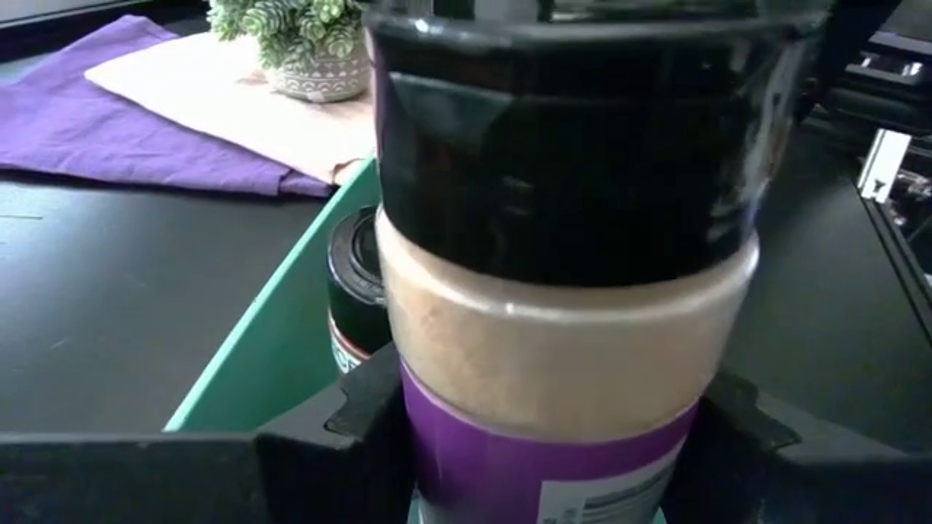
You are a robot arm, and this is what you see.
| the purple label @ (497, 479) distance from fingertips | 45mm |
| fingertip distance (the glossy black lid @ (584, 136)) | 72mm |
